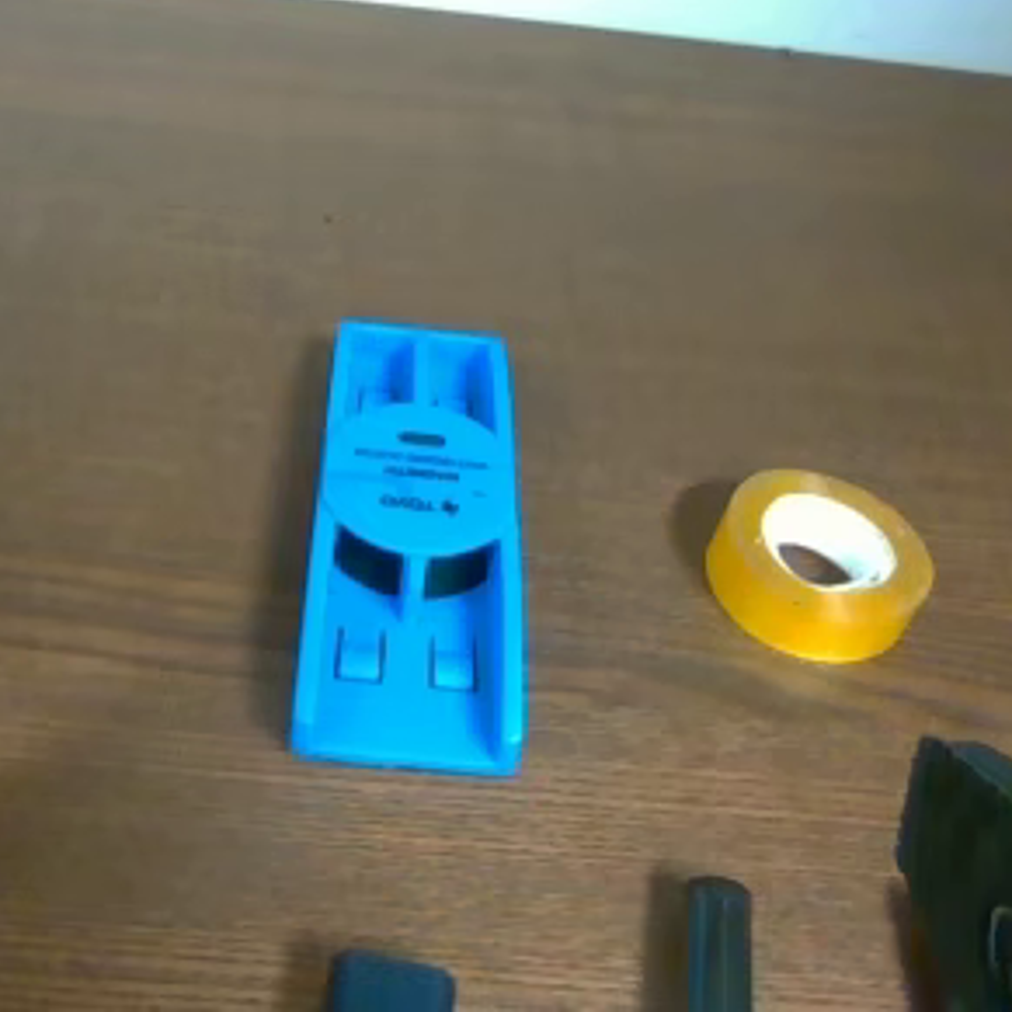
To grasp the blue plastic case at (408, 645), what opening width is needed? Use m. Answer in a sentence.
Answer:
For the blue plastic case at (408, 645), the width is 0.052 m.
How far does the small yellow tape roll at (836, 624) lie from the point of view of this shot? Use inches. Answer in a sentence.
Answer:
The z-distance from the camera to the small yellow tape roll at (836, 624) is 11.4 in.
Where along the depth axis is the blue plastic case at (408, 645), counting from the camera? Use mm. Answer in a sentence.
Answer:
The range from the camera to the blue plastic case at (408, 645) is 276 mm.
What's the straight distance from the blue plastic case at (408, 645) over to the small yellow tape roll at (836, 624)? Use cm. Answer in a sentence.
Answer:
The small yellow tape roll at (836, 624) lies at a distance from the blue plastic case at (408, 645) of about 11.2 cm.
